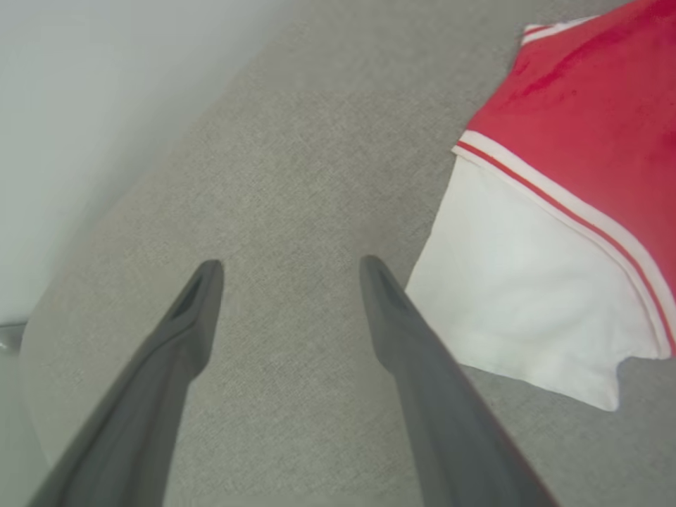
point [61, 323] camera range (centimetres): 34.6
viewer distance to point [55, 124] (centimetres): 35.6
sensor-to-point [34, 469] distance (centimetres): 46.9
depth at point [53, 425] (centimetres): 32.9
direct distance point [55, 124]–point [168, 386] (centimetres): 44.3
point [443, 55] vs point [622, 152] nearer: point [622, 152]
